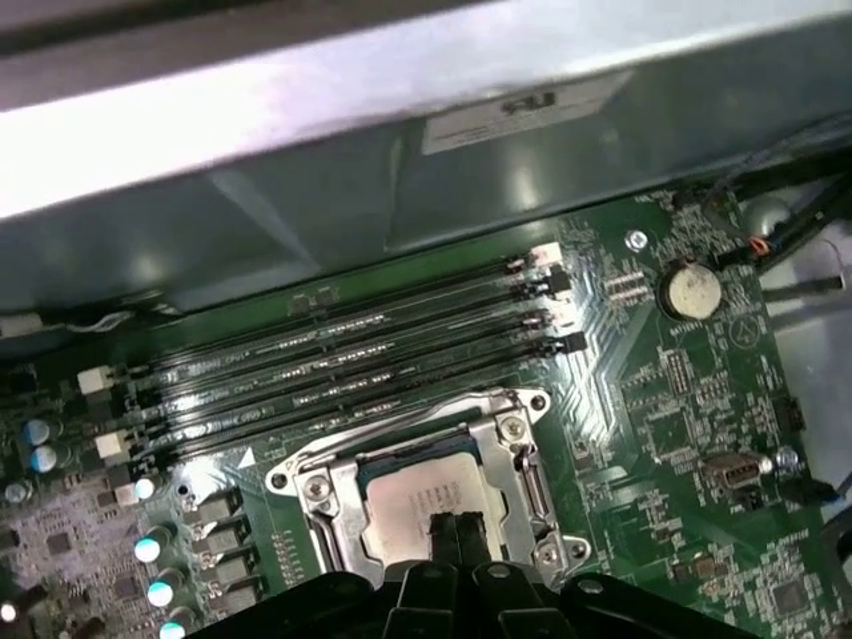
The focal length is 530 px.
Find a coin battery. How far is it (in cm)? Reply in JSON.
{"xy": [688, 288], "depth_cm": 19.1}
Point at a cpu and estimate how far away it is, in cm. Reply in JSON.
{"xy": [416, 501], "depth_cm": 17.9}
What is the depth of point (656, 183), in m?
0.191
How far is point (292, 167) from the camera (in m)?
0.079
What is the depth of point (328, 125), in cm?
3.6
